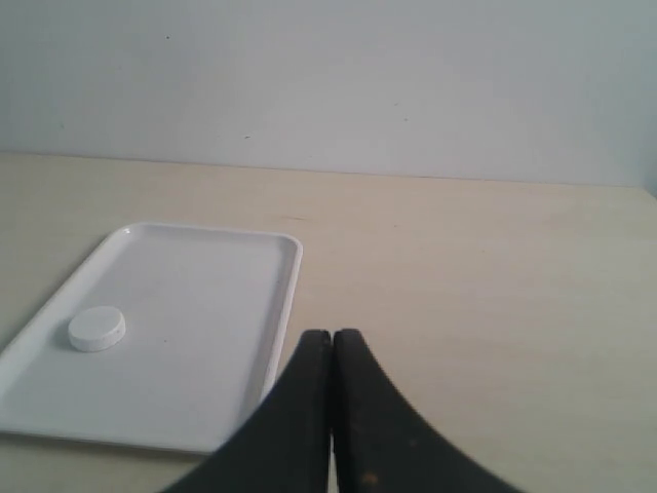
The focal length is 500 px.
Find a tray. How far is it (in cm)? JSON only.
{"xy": [201, 295], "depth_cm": 44.1}
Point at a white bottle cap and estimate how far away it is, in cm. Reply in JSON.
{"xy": [97, 329], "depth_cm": 37.9}
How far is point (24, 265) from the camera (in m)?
0.46
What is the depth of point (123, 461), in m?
0.30
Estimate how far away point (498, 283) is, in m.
0.49
